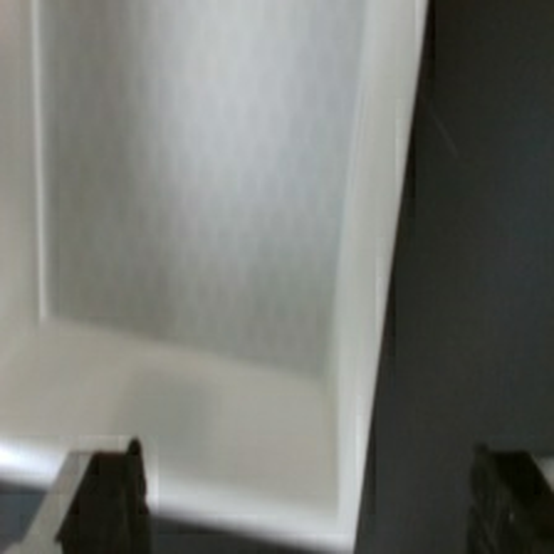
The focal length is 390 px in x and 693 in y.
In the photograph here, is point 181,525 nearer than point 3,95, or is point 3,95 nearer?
point 3,95

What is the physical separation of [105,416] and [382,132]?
0.100 m

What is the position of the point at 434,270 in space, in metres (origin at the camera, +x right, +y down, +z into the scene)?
(0.051, 0.000, 0.130)

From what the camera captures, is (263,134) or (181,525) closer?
(263,134)

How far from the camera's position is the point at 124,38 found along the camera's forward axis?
117 mm

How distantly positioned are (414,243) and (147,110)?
0.290ft

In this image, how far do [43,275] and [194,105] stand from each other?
0.061 metres

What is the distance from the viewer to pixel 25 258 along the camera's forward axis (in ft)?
0.422

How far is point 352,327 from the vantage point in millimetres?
133

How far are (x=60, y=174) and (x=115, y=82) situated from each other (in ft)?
0.082

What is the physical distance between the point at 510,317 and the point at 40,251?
0.158m

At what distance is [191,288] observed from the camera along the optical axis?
5.15 inches

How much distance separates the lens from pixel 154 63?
4.66 inches

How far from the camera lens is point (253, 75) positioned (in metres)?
0.119

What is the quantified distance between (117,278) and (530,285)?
13.8cm

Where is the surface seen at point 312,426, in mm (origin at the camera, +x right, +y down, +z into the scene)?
(11, 29, 131)

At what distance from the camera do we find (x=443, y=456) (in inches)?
5.62

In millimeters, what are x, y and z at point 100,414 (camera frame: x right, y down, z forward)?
(-56, 25, 122)

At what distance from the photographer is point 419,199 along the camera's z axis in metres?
0.126

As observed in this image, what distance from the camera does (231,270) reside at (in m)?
0.130

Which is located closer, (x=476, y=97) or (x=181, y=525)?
(x=476, y=97)
